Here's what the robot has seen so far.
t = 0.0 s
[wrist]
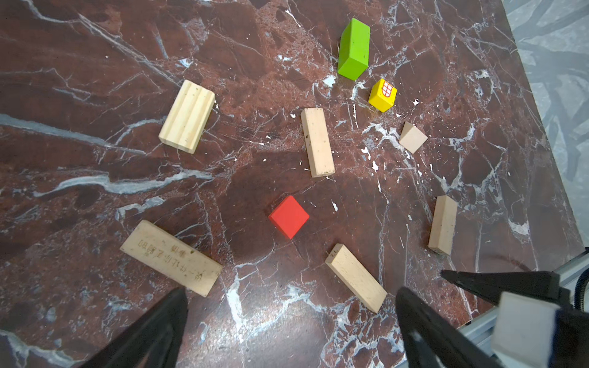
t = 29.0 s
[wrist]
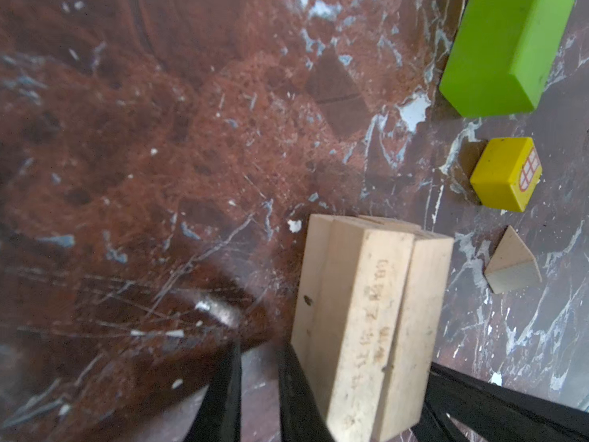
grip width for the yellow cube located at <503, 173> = 34 mm
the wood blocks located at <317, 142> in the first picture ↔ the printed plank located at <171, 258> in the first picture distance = 178 mm
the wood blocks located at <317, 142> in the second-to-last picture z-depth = 238 mm
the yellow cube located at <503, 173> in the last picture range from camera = 143 mm
